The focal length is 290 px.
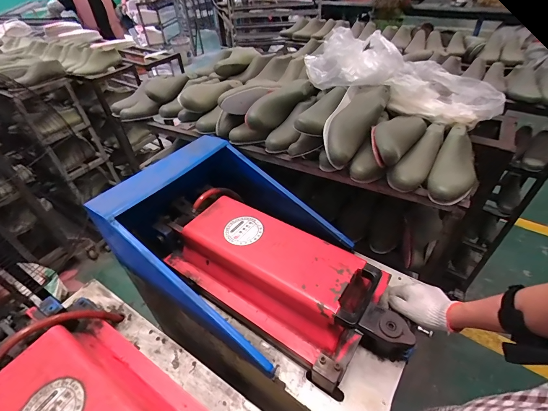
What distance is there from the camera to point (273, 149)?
0.84 m

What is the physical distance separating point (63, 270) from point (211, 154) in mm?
1588

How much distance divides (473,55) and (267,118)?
139.6 cm

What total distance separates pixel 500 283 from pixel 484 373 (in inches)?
28.62

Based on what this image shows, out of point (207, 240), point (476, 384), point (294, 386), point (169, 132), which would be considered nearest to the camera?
point (294, 386)

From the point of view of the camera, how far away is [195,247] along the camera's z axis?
2.420 ft

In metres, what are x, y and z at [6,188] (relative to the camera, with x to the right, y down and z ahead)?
(-1.349, -0.083, 1.481)

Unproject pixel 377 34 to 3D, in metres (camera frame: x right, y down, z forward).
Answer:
(0.274, -0.456, 0.782)

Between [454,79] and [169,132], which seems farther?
[169,132]

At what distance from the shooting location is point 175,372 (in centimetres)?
61.2

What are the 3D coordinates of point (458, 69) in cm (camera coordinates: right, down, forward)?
(84.7, -62.6, 135.3)

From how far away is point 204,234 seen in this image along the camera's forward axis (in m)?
0.72

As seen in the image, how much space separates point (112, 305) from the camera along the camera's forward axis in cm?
73.9

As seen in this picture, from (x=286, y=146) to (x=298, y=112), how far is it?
151mm

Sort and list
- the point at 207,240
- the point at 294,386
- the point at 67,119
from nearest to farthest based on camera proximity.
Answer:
the point at 294,386, the point at 207,240, the point at 67,119

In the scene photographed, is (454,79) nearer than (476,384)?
Yes

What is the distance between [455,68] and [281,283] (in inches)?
53.20

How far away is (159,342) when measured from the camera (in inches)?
26.05

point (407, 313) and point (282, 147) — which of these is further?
point (282, 147)

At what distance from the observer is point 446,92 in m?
0.88

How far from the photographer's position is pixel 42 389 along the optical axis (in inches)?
18.86

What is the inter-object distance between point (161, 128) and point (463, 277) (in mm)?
1668

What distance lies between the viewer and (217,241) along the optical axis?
0.70 metres
